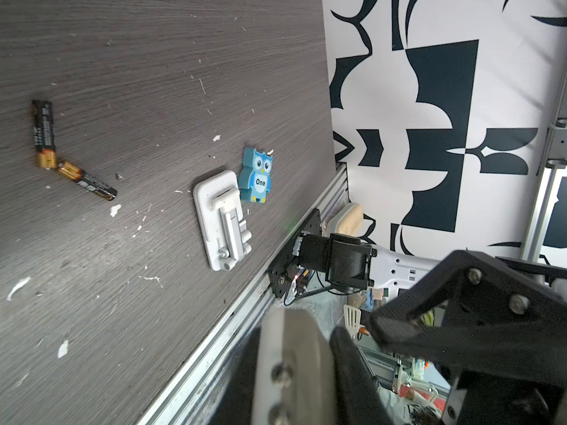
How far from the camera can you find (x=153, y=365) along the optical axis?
30.3 centimetres

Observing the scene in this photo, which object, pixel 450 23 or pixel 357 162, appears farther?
pixel 357 162

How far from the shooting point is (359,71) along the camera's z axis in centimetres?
61.2

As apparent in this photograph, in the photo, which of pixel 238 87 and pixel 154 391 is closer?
pixel 154 391

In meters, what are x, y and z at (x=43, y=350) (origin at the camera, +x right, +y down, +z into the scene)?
(-0.178, 0.095, 0.218)

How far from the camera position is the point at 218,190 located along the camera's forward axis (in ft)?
1.073

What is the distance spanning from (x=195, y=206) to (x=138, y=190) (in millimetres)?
70

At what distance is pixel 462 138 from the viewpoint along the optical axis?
1.885 feet

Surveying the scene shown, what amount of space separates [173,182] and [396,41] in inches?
21.35

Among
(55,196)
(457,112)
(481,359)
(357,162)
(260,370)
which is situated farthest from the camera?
(357,162)

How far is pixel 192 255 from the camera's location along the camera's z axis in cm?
32.5

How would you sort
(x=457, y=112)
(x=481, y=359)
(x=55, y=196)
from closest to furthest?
(x=481, y=359)
(x=55, y=196)
(x=457, y=112)

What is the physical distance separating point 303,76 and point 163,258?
1.266ft

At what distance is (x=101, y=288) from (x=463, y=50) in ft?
2.225

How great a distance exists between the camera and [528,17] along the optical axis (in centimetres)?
43.1

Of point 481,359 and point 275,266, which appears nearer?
point 481,359

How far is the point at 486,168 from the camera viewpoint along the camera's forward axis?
0.581 meters

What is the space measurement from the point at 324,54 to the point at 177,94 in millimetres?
401

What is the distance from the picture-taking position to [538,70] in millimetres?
459

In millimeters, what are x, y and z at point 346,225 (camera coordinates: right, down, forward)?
(156, 27, 662)

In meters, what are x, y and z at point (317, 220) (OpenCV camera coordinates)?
(0.077, 0.014, 0.599)

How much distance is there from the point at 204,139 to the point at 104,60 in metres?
0.117

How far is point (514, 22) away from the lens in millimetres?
443
